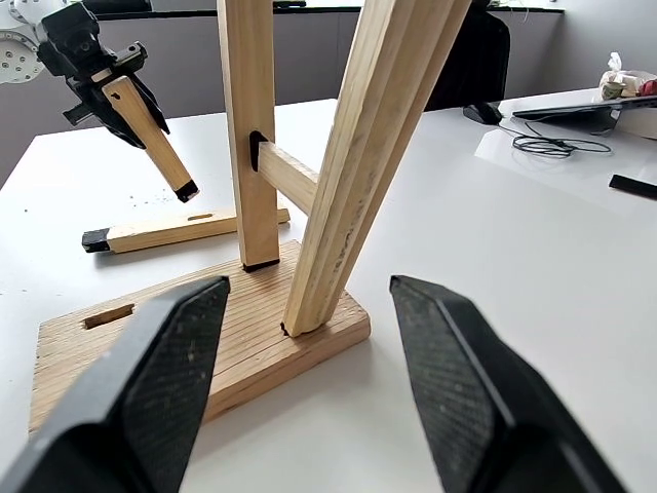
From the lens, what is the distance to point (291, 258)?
1.054ft

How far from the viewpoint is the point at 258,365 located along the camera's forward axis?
22.3 cm

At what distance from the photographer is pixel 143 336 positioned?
67mm

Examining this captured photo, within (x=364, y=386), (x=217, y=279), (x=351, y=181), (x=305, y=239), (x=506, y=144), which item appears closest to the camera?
(x=217, y=279)

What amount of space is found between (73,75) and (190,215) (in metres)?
0.169

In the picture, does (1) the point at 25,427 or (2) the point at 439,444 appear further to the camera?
(1) the point at 25,427

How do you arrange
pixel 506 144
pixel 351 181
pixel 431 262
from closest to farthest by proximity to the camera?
1. pixel 351 181
2. pixel 431 262
3. pixel 506 144

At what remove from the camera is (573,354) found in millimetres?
252

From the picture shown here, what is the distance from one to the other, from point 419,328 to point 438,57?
0.109 meters

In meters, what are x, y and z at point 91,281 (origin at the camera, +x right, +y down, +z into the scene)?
(-0.236, 0.017, 0.326)

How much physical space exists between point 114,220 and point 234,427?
1.137 feet

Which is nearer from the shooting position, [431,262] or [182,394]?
[182,394]

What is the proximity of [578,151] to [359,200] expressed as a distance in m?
0.683

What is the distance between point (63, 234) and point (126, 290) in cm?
16.5

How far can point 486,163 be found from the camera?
1.845 ft

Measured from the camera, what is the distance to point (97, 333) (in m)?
0.245

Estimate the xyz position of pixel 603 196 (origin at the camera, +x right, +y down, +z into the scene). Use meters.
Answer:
(0.420, -0.102, 0.459)

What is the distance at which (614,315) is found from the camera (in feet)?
0.926

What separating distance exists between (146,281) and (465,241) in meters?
0.363

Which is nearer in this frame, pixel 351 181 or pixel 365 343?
pixel 351 181

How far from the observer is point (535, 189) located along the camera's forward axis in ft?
1.573

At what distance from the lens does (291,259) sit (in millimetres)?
320

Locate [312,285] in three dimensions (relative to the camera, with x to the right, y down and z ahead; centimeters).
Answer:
(-0.4, 1.2, 20.1)
